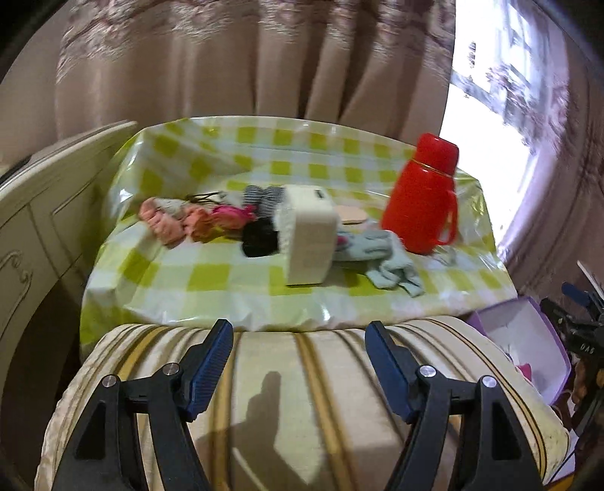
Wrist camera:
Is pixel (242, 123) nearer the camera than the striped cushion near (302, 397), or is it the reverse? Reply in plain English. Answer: The striped cushion near (302, 397) is closer to the camera.
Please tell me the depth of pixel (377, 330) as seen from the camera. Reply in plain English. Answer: About 0.099m from the camera.
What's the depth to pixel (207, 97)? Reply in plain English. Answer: Its depth is about 0.564m.
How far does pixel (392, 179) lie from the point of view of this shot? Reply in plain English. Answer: I'd say 0.651m.
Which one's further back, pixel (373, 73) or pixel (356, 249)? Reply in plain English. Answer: Pixel (373, 73).
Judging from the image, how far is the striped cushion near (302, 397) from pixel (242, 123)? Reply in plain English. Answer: Roughly 0.716m.
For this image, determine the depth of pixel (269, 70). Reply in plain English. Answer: Around 0.520m.
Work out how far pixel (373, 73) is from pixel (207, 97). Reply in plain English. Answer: About 0.522m apart.
